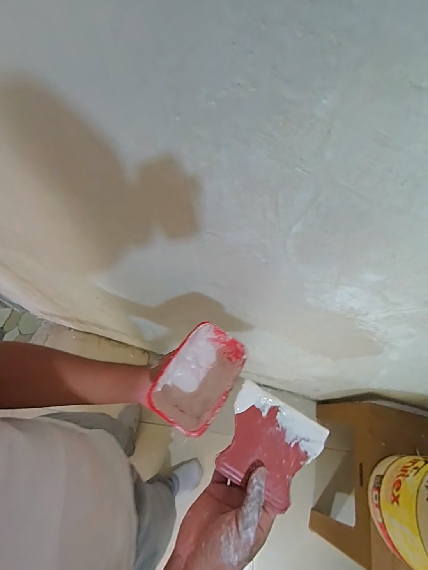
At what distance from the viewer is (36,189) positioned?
0.510 metres

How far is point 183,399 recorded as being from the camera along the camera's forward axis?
17.65 inches

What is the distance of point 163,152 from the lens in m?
0.318

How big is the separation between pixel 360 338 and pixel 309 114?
0.521 meters

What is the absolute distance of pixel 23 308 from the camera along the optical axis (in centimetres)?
135.3

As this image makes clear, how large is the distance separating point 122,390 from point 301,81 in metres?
0.459

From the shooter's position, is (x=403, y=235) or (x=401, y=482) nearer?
(x=403, y=235)

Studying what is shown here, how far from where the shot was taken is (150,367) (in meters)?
0.453

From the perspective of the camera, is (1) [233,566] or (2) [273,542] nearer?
(1) [233,566]

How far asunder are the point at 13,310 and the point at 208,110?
4.876 ft

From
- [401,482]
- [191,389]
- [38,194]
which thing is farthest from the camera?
[401,482]

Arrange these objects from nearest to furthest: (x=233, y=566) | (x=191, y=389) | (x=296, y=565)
(x=233, y=566), (x=191, y=389), (x=296, y=565)

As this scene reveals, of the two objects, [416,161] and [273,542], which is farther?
[273,542]

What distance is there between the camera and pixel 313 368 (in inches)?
35.04

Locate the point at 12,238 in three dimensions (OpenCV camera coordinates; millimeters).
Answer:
(-494, -113, 642)

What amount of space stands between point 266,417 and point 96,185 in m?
0.525

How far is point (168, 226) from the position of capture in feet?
1.557

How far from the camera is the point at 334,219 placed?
13.07 inches

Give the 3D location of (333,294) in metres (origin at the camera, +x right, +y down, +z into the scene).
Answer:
(0.221, 0.017, 0.485)

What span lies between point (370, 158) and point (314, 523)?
1369mm

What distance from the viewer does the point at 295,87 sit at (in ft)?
0.736

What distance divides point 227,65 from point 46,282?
868 mm

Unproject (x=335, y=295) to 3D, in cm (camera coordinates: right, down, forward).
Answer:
(22.6, 2.0, 48.7)
